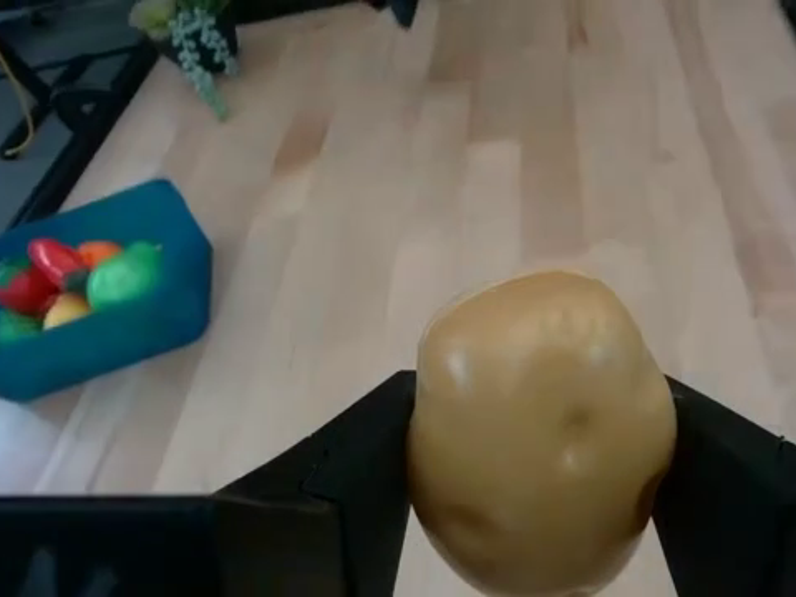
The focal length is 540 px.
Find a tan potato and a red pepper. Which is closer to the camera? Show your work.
Tan potato: at (543, 431), depth ≈ 7.2 cm
Red pepper: at (55, 257), depth ≈ 36.5 cm
Comparison: 7.2 < 36.5
Answer: tan potato
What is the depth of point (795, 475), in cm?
6.3
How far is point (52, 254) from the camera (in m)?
0.366
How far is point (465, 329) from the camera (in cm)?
7.7
